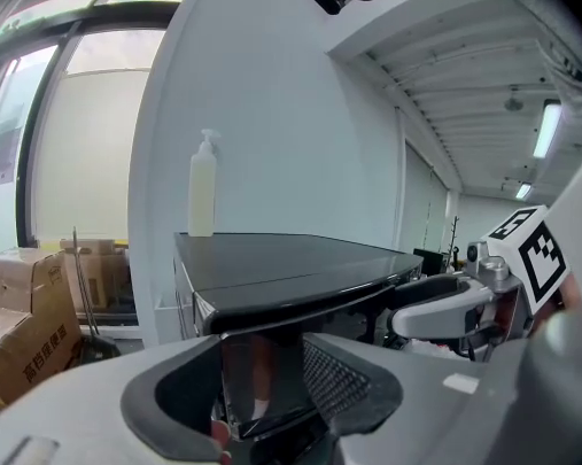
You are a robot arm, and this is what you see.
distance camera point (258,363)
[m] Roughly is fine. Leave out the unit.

0.09

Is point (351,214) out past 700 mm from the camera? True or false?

True

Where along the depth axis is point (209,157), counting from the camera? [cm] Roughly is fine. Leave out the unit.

40

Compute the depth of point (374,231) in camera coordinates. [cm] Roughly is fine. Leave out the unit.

162

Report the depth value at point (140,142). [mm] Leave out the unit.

579

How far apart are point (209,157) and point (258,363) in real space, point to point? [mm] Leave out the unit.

459

